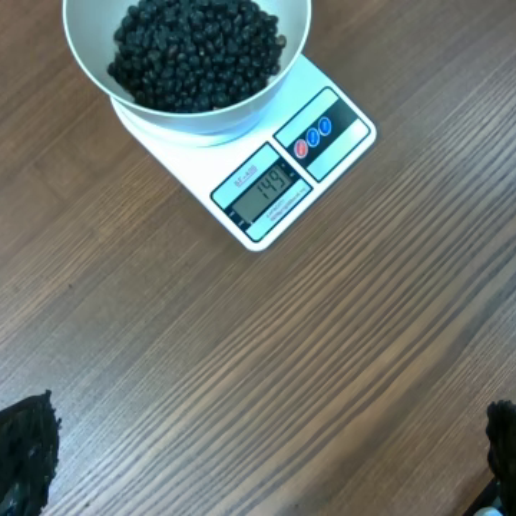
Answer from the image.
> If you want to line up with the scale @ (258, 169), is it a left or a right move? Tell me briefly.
That's left.
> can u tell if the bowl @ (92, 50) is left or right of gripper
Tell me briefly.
Should be left.
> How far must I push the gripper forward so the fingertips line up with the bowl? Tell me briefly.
Close to 29.1 cm.
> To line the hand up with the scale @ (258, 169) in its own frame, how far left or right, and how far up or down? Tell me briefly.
Shift 2.1 cm left and 3.0 cm down.
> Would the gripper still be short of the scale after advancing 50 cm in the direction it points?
no
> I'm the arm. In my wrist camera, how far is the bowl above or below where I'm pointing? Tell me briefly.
Estimate: 6.1 cm up.
